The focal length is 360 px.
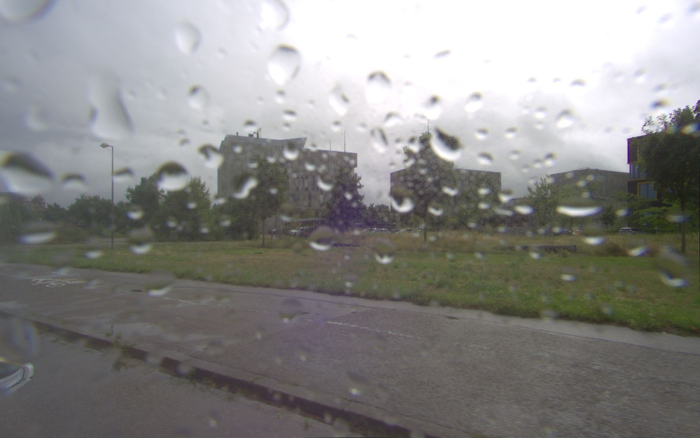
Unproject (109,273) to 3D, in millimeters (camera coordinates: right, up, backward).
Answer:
(-7258, -1386, -10793)

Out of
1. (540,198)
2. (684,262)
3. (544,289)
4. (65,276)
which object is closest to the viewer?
(544,289)

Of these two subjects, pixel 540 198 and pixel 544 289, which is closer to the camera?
pixel 544 289

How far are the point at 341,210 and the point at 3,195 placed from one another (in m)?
35.0

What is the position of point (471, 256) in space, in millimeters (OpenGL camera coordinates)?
(5932, -1443, -17488)

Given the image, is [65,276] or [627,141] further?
[627,141]

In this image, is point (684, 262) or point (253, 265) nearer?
point (253, 265)

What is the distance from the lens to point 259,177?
27381 mm

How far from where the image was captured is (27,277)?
9857 millimetres

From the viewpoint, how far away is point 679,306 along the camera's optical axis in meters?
6.11

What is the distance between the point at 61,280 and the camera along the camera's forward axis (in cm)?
929

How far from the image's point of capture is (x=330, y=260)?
15.4 metres

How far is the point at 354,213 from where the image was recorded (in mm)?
42815

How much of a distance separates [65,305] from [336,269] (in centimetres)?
667

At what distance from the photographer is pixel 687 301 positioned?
677 centimetres

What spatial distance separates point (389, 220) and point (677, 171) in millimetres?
60873

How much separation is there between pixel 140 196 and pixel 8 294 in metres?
27.8

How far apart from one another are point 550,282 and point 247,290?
23.9 ft

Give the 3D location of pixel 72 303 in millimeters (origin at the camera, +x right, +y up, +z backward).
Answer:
(-5168, -1397, -6662)

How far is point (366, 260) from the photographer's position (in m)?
15.1

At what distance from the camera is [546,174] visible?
36.6 metres

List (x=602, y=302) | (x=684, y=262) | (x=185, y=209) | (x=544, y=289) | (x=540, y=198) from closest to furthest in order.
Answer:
1. (x=602, y=302)
2. (x=544, y=289)
3. (x=684, y=262)
4. (x=540, y=198)
5. (x=185, y=209)

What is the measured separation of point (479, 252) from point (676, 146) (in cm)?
927
